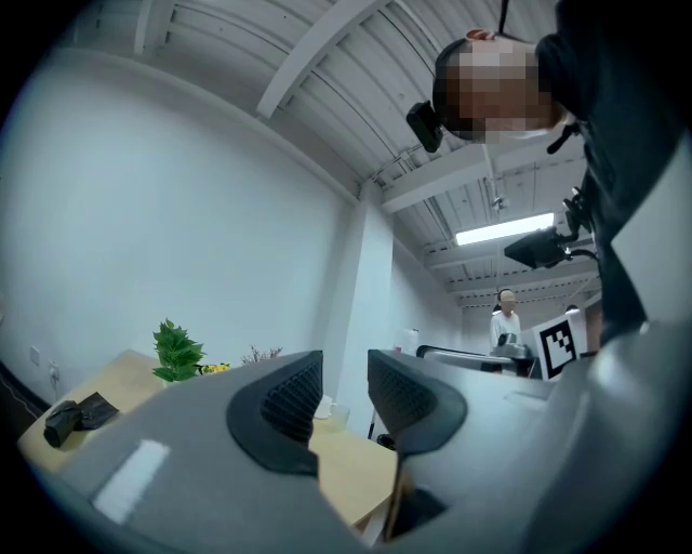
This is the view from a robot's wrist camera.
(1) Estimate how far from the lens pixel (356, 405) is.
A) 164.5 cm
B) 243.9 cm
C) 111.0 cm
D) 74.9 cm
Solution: C) 111.0 cm
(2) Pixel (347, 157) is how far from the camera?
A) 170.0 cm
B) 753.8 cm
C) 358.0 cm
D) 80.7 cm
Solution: A) 170.0 cm
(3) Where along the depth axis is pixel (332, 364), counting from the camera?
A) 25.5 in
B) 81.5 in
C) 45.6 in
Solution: C) 45.6 in
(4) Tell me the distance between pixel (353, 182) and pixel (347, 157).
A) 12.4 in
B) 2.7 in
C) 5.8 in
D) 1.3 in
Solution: A) 12.4 in
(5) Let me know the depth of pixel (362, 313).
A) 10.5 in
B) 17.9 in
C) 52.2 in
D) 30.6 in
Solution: C) 52.2 in
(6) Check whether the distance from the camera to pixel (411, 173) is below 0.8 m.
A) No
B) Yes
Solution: A) No
